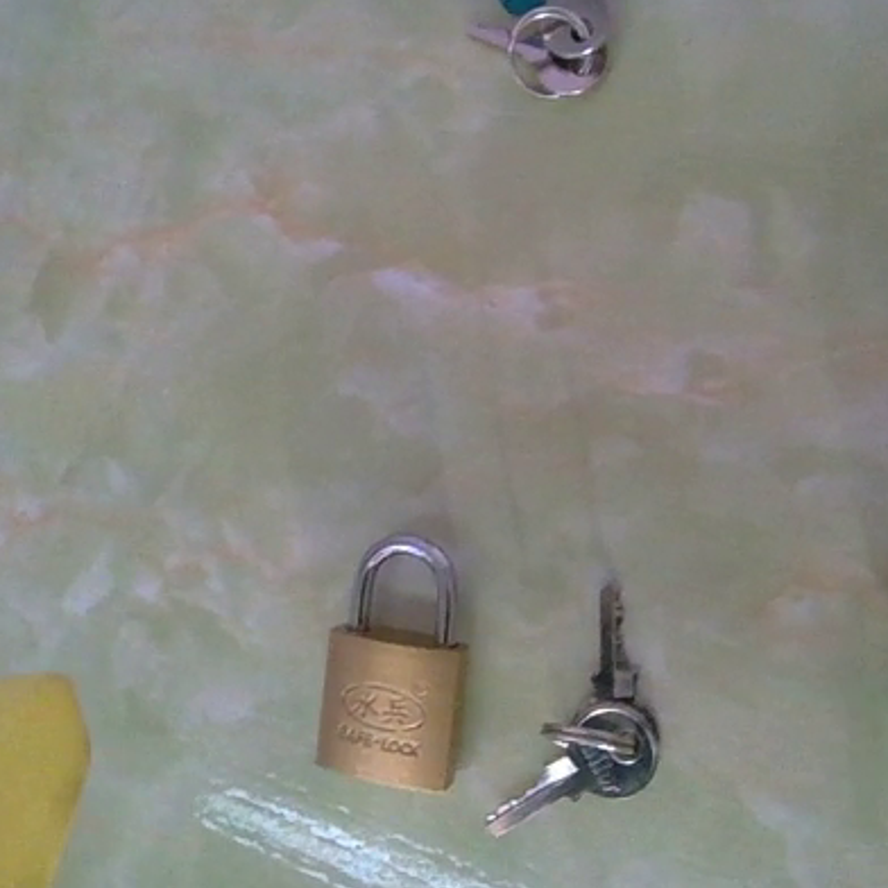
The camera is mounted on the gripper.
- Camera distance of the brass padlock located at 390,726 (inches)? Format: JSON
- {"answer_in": 6.0}
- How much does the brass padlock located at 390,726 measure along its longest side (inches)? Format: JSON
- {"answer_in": 1.7}
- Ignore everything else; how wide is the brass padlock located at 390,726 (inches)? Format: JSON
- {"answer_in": 1.0}
